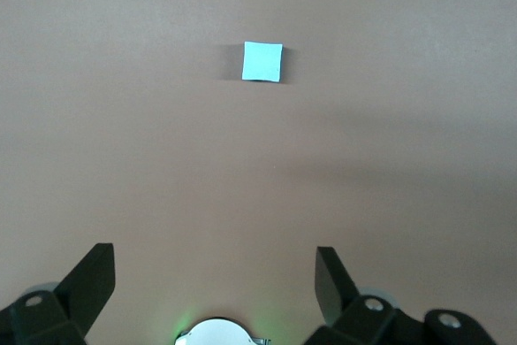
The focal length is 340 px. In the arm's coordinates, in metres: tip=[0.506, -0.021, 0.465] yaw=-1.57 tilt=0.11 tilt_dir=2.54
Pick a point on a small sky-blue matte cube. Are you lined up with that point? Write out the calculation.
Small sky-blue matte cube: at (262, 57)
Going straight down, the gripper lands at: (247, 125)
Offset right in the image ≈ 0.029 m
Offset up in the image ≈ 0.117 m
Image right, in the arm's axes = (cos(yaw), sin(yaw)) = (cos(-1.57), sin(-1.57)) = (0.001, -1.000)
Image up, in the arm's axes = (-sin(yaw), cos(yaw)) = (1.000, 0.001)
Move = offset right × image right + offset up × image up = 0.029 × (0.001, -1.000) + 0.117 × (1.000, 0.001) = (0.117, -0.029) m
Target = tip + move = (0.506, -0.021) + (0.117, -0.029) = (0.623, -0.050) m
Length of the move = √(0.117² + (-0.029)²) = 0.121 m
Lined up (within 0.02 m)? 0.121 ≥ 0.02, so no
